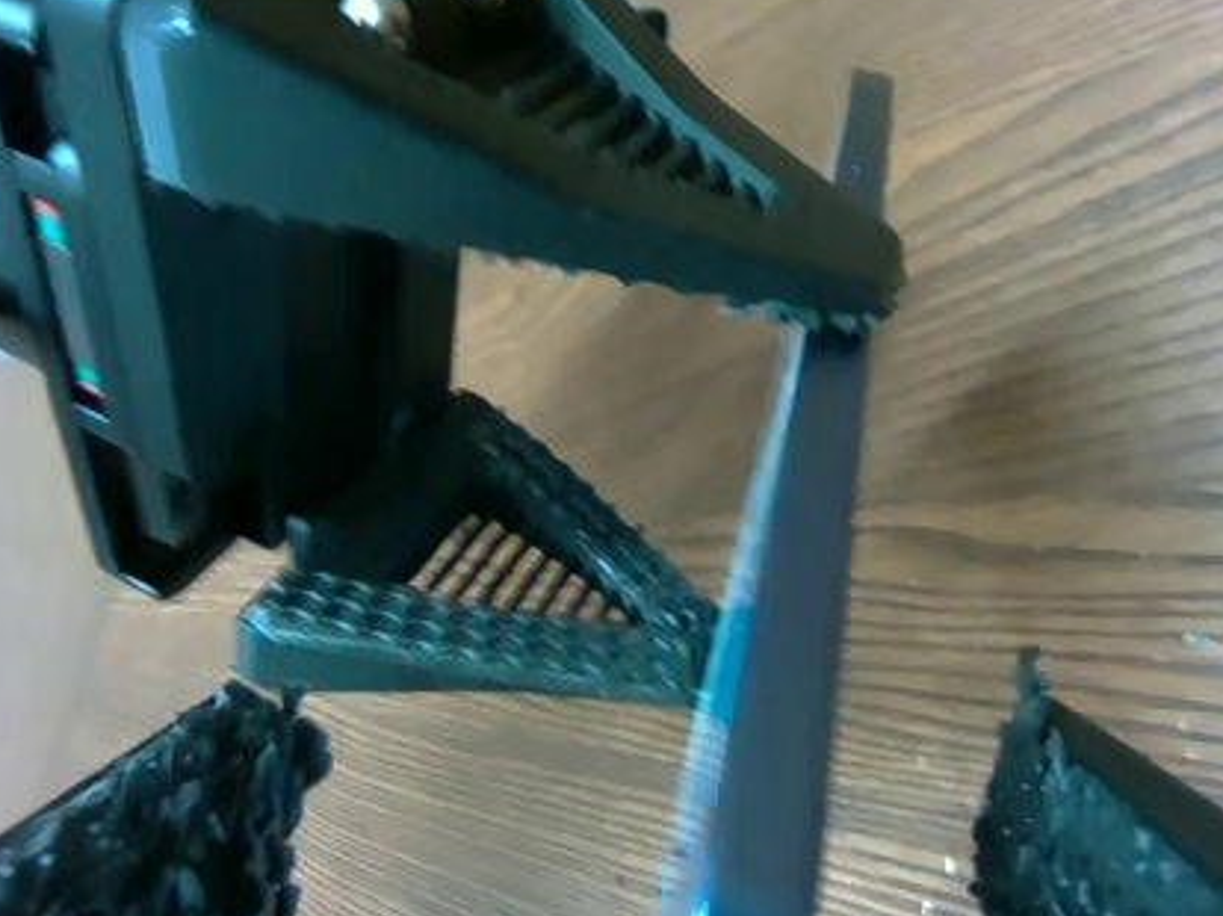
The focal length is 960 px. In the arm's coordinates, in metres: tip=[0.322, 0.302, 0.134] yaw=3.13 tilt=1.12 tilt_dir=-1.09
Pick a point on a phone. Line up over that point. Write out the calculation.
Phone: pixel (796, 571)
Spot straight below the gripper: (1175, 823)
Offset right in the picture ≈ 0.022 m (as if seen from straight overhead; perspective puts the point's pixel left of the landing spot)
Offset up in the picture ≈ 0.011 m
Picture right, in the arm's axes = (cos(yaw), sin(yaw)) = (cos(3.13), sin(3.13)) = (-1.000, 0.012)
Picture up, in the arm's axes = (-sin(yaw), cos(yaw)) = (-0.012, -1.000)
Move = offset right · picture right + offset up · picture up = 0.022 · (-1.000, 0.012) + 0.011 · (-0.012, -1.000) = (-0.022, -0.011) m
Goal = tip + move = (0.322, 0.302) + (-0.022, -0.011) = (0.300, 0.291) m
Distance to move = √((-0.022)² + (-0.011)²) = 0.025 m
Lined up already (within 0.02 m)? 0.025 ≥ 0.02, so no
